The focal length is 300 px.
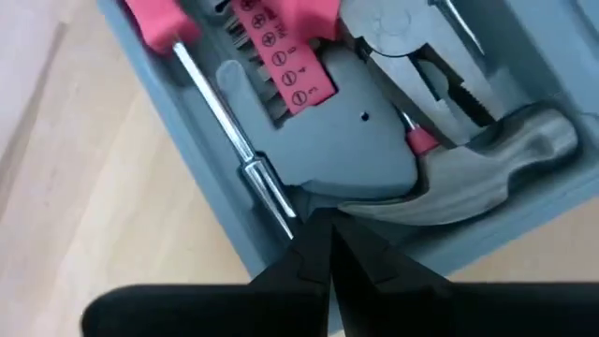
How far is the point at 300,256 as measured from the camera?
0.069m

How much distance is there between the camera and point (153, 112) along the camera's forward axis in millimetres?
132

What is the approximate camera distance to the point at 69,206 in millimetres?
137

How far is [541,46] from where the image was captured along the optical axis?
93 millimetres

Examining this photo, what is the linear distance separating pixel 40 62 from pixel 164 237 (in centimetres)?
10.0

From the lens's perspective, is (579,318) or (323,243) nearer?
(579,318)

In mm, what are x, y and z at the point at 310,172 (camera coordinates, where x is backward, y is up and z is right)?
(-103, 0, 3)

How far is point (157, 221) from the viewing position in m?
0.132

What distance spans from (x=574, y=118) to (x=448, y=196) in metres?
0.047

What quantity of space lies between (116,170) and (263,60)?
84mm

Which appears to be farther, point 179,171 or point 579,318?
point 179,171

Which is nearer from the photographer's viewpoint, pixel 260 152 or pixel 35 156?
pixel 260 152

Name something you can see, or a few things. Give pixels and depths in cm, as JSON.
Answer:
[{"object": "hammer", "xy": [487, 160], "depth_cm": 9.5}]

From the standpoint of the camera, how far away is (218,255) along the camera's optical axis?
0.129 meters

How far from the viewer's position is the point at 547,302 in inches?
1.39

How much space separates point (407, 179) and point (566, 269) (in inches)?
2.88

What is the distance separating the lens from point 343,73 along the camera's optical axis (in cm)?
10.2

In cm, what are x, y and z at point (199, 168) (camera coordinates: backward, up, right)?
(-9.8, 0.1, -3.3)
